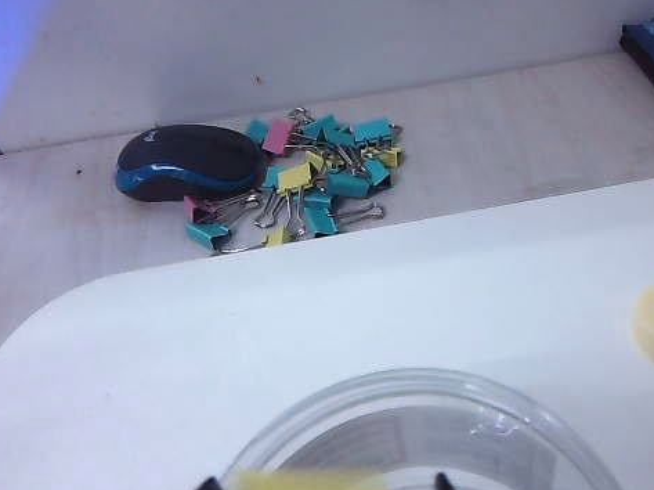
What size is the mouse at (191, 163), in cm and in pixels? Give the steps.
Real size ≈ 9.9 cm
Endpoints: (116, 163), (267, 163)
Size in pixels = 267 - 116 = 151 px
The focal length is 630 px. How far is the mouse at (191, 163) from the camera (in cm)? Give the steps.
Depth = focal length * real size / size in pixels = 630 * 9.9 / 151 = 41.3 cm
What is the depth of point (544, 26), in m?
0.49
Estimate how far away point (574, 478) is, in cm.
20.4
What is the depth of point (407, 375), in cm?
23.7
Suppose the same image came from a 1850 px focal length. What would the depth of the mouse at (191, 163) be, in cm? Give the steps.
Depth = focal length * real size / size in pixels = 1850 * 9.9 / 151 = 121.3 cm
